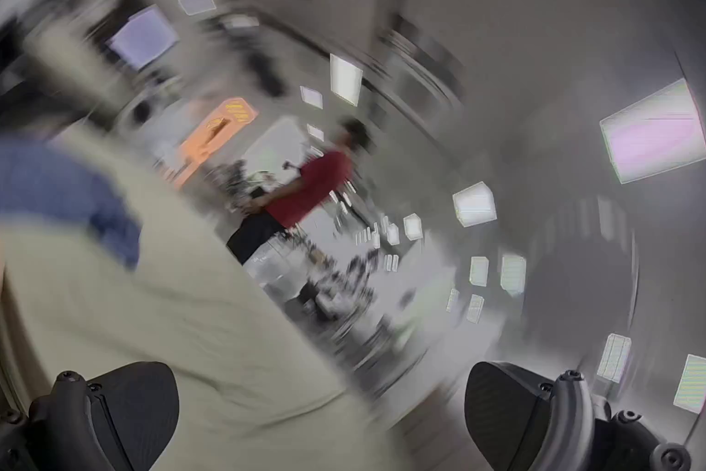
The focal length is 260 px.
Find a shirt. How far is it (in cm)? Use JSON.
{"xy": [322, 175], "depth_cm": 168.8}
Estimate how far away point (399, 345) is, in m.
3.806
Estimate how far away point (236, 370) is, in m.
0.588
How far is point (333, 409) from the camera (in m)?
1.017
